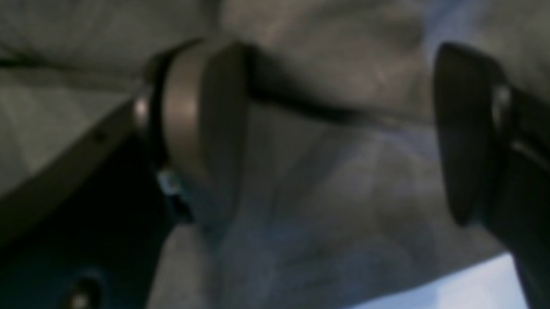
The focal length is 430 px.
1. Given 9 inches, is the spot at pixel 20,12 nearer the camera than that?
yes
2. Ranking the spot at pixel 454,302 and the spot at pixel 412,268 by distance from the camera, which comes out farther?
the spot at pixel 454,302
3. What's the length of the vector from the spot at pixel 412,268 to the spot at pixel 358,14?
2.7 inches
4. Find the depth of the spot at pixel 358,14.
4.1 inches
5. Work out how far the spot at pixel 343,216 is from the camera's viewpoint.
4.5 inches
